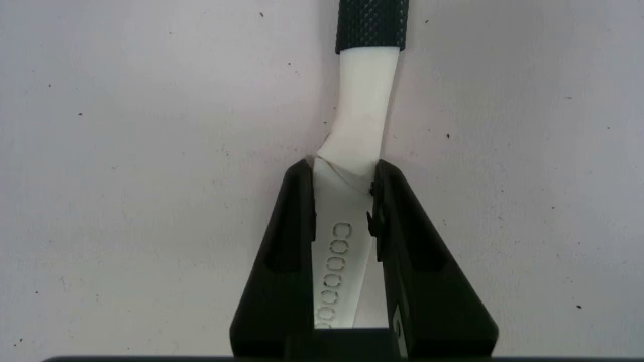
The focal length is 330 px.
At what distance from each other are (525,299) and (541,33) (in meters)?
0.10

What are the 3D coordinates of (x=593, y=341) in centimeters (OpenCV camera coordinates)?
(11.5, 6.8, 14.0)

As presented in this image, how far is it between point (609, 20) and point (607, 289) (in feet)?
0.34

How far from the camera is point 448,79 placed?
0.373 feet

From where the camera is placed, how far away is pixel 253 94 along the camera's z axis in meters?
0.12

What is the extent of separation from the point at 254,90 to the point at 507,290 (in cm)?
12.6

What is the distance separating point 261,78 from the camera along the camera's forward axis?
4.47 inches

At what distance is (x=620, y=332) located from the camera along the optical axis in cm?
13.8

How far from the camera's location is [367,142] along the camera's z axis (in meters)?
0.11

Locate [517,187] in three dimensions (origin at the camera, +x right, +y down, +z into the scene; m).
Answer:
(0.073, 0.002, 0.123)

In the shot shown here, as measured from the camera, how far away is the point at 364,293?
13.7 cm

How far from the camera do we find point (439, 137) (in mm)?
119

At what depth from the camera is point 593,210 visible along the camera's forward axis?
12.4cm

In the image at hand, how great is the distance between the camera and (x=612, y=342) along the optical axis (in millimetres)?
139

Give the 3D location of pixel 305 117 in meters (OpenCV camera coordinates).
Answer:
(-0.006, -0.022, 0.117)

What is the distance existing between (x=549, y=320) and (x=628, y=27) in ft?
0.37

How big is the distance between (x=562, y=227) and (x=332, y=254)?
8.9cm
